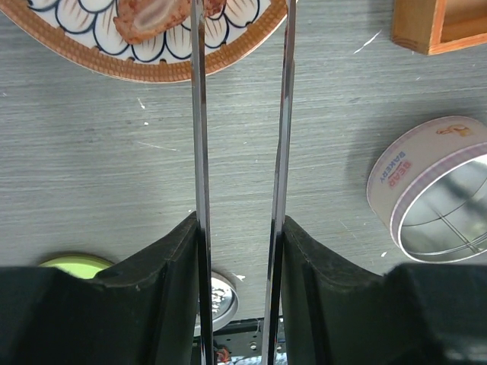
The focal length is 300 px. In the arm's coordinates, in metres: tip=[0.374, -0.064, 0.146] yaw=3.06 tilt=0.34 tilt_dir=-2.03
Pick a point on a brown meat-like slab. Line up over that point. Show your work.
Brown meat-like slab: at (142, 19)
Where the gripper would land: (221, 122)
Error right in the picture ≈ -0.048 m
Error up in the picture ≈ 0.082 m
Picture right, in the arm's axes = (cos(yaw), sin(yaw)) = (cos(3.06), sin(3.06)) = (-0.997, 0.082)
Picture up, in the arm's axes = (-sin(yaw), cos(yaw)) = (-0.082, -0.997)
Move = error right × picture right + error up × picture up = -0.048 × (-0.997, 0.082) + 0.082 × (-0.082, -0.997) = (0.041, -0.086) m
Target = tip + move = (0.374, -0.064) + (0.041, -0.086) = (0.415, -0.150) m
Length of the move = √(0.041² + (-0.086)²) = 0.095 m
Lined up already (within 0.02 m)? 0.095 ≥ 0.02, so no
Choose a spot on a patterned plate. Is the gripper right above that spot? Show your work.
Patterned plate: at (77, 28)
Where the gripper would land: (221, 122)
Error right in the picture ≈ -0.090 m
Error up in the picture ≈ 0.076 m
Picture right, in the arm's axes = (cos(yaw), sin(yaw)) = (cos(3.06), sin(3.06)) = (-0.997, 0.082)
Picture up, in the arm's axes = (-sin(yaw), cos(yaw)) = (-0.082, -0.997)
Move = error right × picture right + error up × picture up = -0.090 × (-0.997, 0.082) + 0.076 × (-0.082, -0.997) = (0.083, -0.083) m
Target = tip + move = (0.374, -0.064) + (0.083, -0.083) = (0.457, -0.147) m
Length of the move = √(0.083² + (-0.083)²) = 0.117 m
Lined up (within 0.02 m)? 0.117 ≥ 0.02, so no
